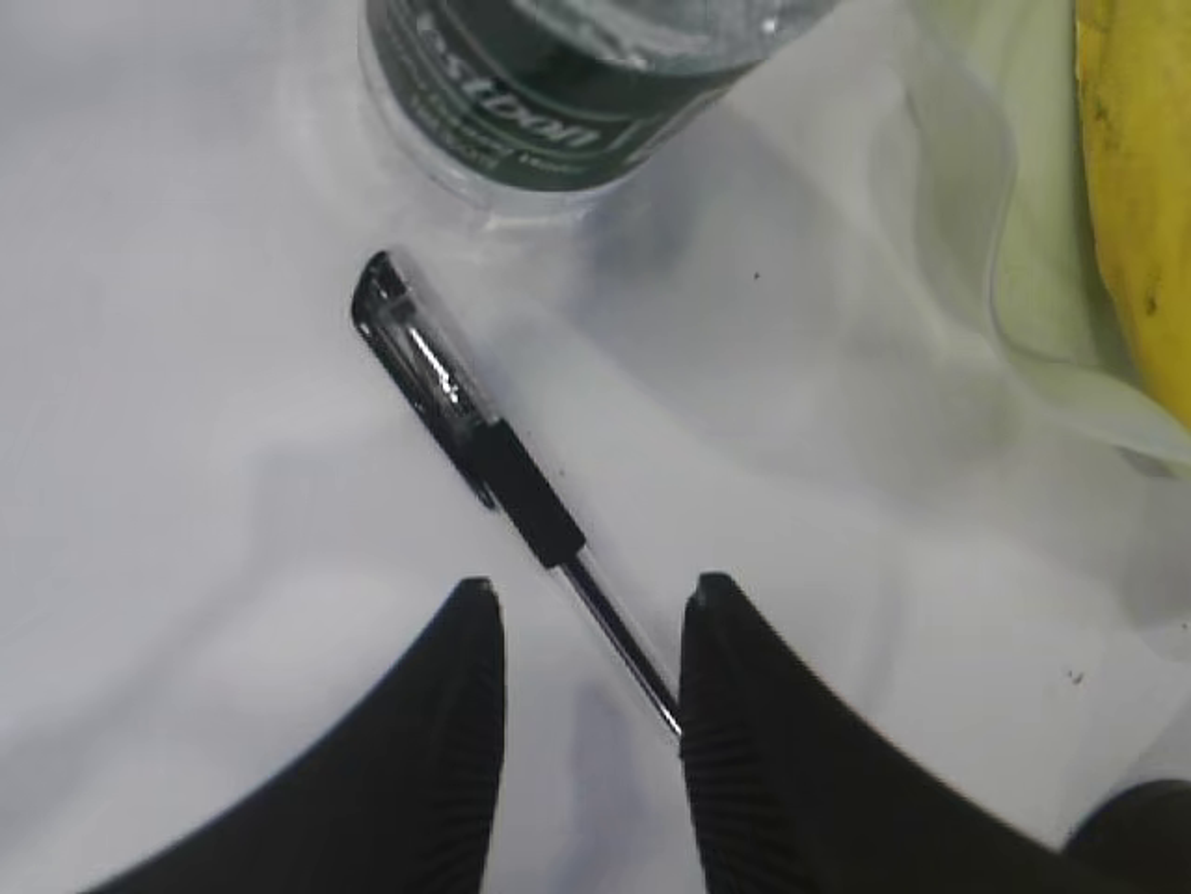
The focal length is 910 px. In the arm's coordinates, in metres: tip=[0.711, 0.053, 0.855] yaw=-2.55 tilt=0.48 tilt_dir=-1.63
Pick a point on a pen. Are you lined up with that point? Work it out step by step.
Pen: at (488, 460)
Going straight down, the gripper lands at: (483, 523)
Offset right in the picture: about -0.001 m
Offset up in the picture: about 0.014 m
Picture right, in the arm's axes = (cos(yaw), sin(yaw)) = (cos(-2.55), sin(-2.55)) = (-0.830, -0.558)
Picture up, in the arm's axes = (-sin(yaw), cos(yaw)) = (0.558, -0.830)
Move = offset right * picture right + offset up * picture up = -0.001 * (-0.830, -0.558) + 0.014 * (0.558, -0.830) = (0.009, -0.011) m
Target = tip + move = (0.711, 0.053) + (0.009, -0.011) = (0.720, 0.042) m
Distance to move = sqrt(0.009^2 + (-0.011)^2) = 0.014 m
Lined up (within 0.02 m)? 0.014 < 0.02, so yes
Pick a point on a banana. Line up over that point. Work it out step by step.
Banana: at (1141, 205)
Going straight down, the gripper lands at: (483, 523)
Offset right in the picture: about 0.143 m
Offset up in the picture: about 0.067 m
Picture right, in the arm's axes = (cos(yaw), sin(yaw)) = (cos(-2.55), sin(-2.55)) = (-0.830, -0.558)
Picture up, in the arm's axes = (-sin(yaw), cos(yaw)) = (0.558, -0.830)
Move = offset right * picture right + offset up * picture up = 0.143 * (-0.830, -0.558) + 0.067 * (0.558, -0.830) = (-0.081, -0.135) m
Target = tip + move = (0.711, 0.053) + (-0.081, -0.135) = (0.630, -0.082) m
Distance to move = sqrt((-0.081)^2 + (-0.135)^2) = 0.157 m
Lined up before moving (within 0.02 m)? 0.157 >= 0.02, so no
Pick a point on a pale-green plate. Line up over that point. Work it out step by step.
Pale-green plate: at (1013, 261)
Going straight down, the gripper lands at: (483, 523)
Offset right in the picture: about 0.131 m
Offset up in the picture: about 0.057 m
Picture right, in the arm's axes = (cos(yaw), sin(yaw)) = (cos(-2.55), sin(-2.55)) = (-0.830, -0.558)
Picture up, in the arm's axes = (-sin(yaw), cos(yaw)) = (0.558, -0.830)
Move = offset right * picture right + offset up * picture up = 0.131 * (-0.830, -0.558) + 0.057 * (0.558, -0.830) = (-0.077, -0.120) m
Target = tip + move = (0.711, 0.053) + (-0.077, -0.120) = (0.634, -0.067) m
Distance to move = sqrt((-0.077)^2 + (-0.120)^2) = 0.143 m
Lined up before moving (within 0.02 m)? 0.143 >= 0.02, so no
